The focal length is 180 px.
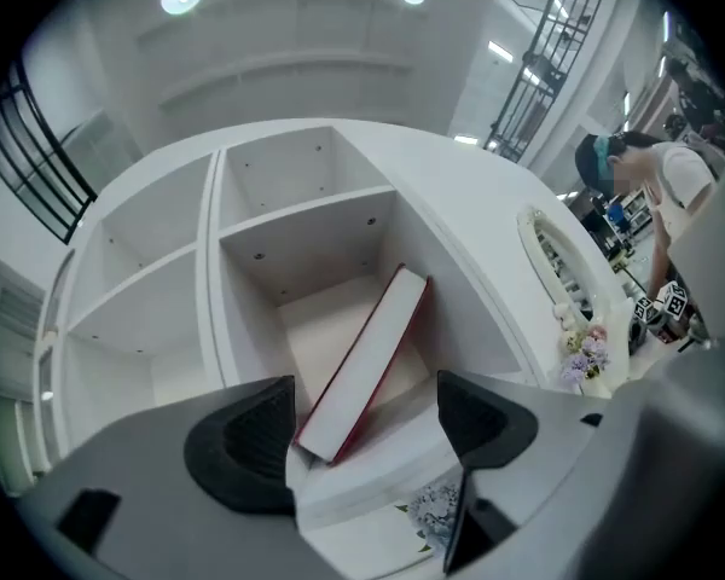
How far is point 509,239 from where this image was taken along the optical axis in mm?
605

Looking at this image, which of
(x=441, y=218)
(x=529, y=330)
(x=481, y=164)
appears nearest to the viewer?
(x=529, y=330)

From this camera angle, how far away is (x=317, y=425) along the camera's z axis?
6.54 inches

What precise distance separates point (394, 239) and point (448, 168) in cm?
83.8

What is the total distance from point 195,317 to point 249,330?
0.696 ft

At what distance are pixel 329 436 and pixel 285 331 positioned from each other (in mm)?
262

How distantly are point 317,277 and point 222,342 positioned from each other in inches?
9.37

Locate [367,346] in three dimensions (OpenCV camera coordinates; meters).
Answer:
(0.006, 0.066, 0.208)

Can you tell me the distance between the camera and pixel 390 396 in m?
0.335

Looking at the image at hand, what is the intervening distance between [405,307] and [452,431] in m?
0.177

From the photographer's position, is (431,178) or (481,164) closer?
(431,178)

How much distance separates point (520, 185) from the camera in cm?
91.1

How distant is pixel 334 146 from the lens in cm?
38.6

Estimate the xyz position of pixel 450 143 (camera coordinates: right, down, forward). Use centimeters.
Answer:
(62.6, -105.8, 102.3)

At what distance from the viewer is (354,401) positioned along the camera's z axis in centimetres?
18.0

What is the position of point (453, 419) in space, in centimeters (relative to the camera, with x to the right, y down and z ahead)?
(3.8, 5.4, 6.1)

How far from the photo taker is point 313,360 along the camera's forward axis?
36.2cm

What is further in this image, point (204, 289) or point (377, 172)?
point (377, 172)

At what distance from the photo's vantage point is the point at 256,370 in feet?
0.567

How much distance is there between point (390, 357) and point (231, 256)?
0.802ft

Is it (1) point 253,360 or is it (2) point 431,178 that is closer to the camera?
(1) point 253,360

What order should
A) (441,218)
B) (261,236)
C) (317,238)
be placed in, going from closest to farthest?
(261,236), (317,238), (441,218)

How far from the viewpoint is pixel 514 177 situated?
0.958m
